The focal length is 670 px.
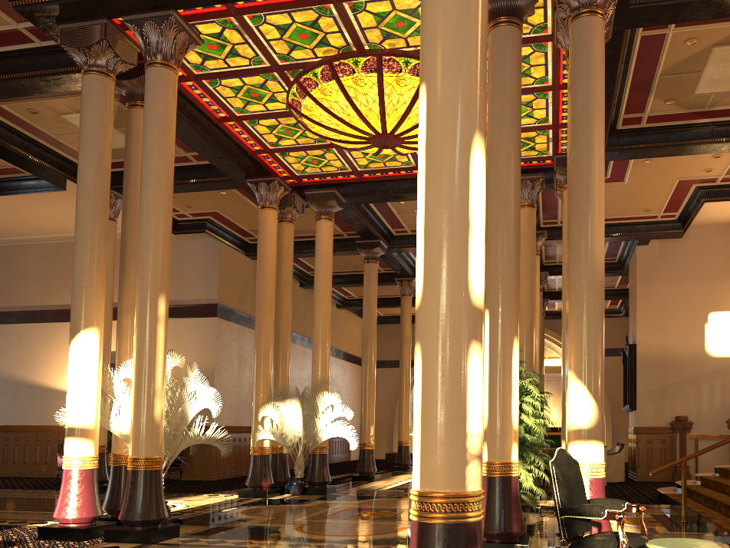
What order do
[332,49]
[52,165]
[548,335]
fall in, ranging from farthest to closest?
[548,335], [52,165], [332,49]

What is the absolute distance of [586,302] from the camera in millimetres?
6338

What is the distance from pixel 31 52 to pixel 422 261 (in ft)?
27.6

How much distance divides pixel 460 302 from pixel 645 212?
13.4 m

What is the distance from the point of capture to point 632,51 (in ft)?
30.1

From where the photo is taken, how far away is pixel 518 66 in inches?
283

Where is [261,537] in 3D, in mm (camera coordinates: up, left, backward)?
(-2961, 1144, -7279)

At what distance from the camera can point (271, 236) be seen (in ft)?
42.4

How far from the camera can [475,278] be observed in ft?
10.8

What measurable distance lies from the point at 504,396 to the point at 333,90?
17.6 feet

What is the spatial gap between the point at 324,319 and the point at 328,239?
158 centimetres

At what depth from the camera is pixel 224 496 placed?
11909mm

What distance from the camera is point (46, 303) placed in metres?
18.3

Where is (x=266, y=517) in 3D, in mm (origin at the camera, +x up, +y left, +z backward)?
(-3365, 1345, -8992)

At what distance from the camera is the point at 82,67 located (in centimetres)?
862

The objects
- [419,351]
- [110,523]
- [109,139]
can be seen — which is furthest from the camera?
[109,139]

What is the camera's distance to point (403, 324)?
20377 millimetres

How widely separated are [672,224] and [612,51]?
832 centimetres

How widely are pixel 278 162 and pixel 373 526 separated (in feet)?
24.0

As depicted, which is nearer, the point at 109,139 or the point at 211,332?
the point at 109,139

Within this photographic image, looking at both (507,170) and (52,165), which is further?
(52,165)

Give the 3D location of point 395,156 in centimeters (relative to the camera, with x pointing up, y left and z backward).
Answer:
(209, -54, -1265)

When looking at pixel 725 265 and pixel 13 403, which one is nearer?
pixel 725 265
